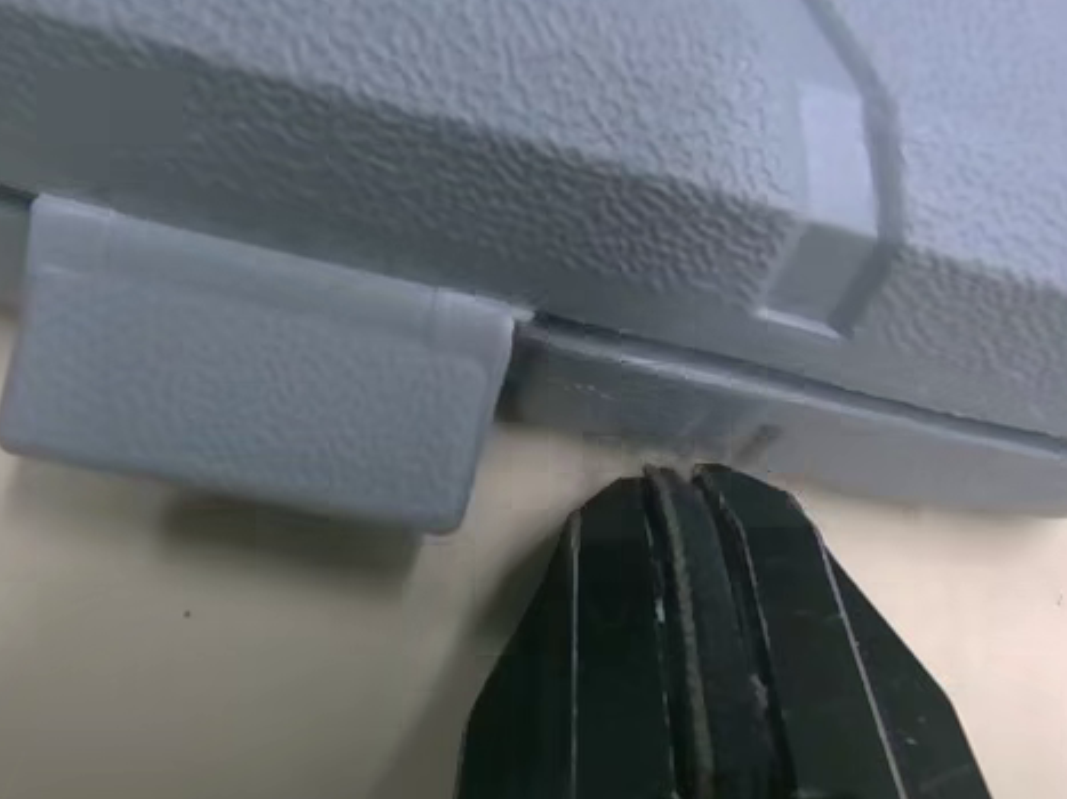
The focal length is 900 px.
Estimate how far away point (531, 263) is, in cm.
6.9
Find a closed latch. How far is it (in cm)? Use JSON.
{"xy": [234, 366], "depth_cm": 7.0}
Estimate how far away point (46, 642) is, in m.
0.078
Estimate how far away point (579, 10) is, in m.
0.062
